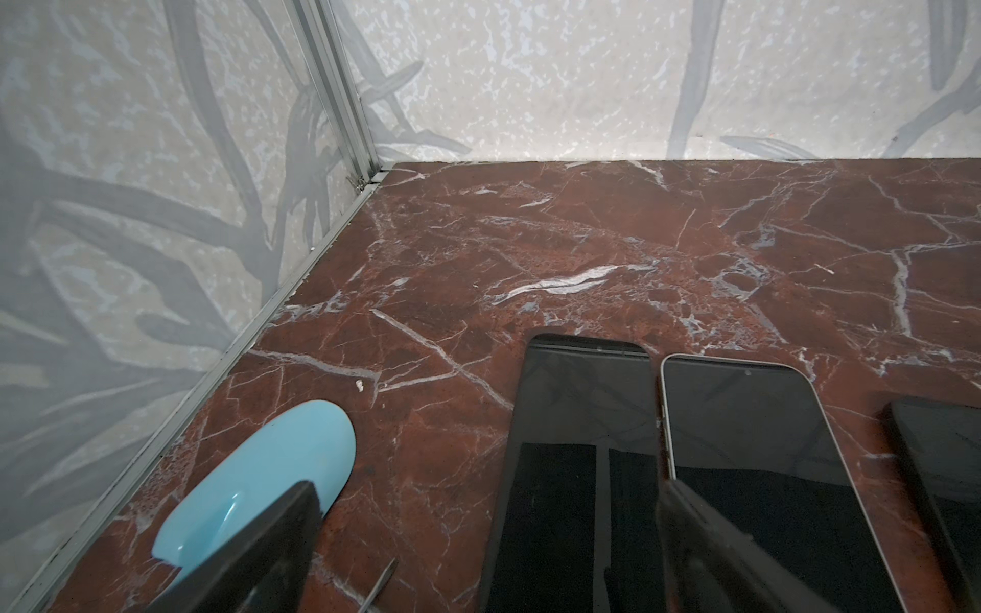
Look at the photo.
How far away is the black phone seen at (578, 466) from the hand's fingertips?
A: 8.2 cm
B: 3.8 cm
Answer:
A: 8.2 cm
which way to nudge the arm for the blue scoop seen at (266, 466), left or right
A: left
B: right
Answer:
A: left
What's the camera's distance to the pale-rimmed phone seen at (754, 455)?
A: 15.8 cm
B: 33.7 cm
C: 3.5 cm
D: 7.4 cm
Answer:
A: 15.8 cm
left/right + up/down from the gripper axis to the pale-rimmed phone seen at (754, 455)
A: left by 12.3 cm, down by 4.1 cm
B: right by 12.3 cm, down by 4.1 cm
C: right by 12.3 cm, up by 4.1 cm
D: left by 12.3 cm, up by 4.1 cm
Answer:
B: right by 12.3 cm, down by 4.1 cm
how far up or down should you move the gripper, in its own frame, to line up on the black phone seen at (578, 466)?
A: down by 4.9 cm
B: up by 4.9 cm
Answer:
A: down by 4.9 cm
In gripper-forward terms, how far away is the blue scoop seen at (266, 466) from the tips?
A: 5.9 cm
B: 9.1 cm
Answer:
A: 5.9 cm
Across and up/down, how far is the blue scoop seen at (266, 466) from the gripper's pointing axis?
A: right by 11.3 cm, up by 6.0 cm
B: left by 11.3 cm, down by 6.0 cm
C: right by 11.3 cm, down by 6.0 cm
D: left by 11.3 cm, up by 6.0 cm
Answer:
B: left by 11.3 cm, down by 6.0 cm
